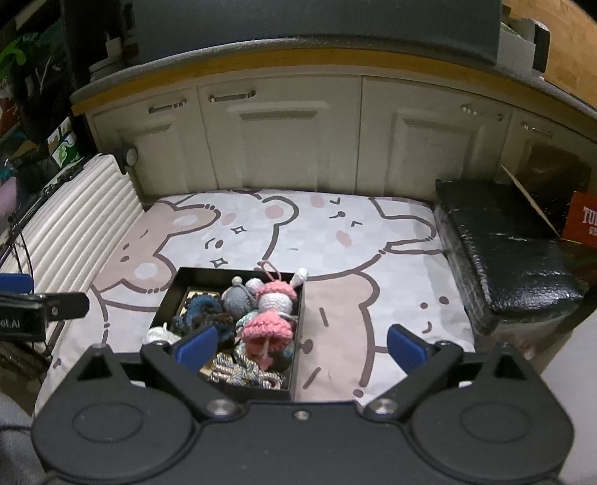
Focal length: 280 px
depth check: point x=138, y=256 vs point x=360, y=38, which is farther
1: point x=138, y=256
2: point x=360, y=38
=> 1: point x=138, y=256
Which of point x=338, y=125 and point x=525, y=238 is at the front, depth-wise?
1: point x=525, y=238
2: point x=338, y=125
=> 1: point x=525, y=238
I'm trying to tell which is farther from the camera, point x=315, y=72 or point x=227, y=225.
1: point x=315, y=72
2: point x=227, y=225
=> 2: point x=227, y=225
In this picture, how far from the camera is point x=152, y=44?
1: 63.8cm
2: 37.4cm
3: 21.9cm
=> 2: 37.4cm
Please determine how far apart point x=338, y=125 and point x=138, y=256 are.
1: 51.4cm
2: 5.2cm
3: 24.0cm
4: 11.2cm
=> 1: 51.4cm
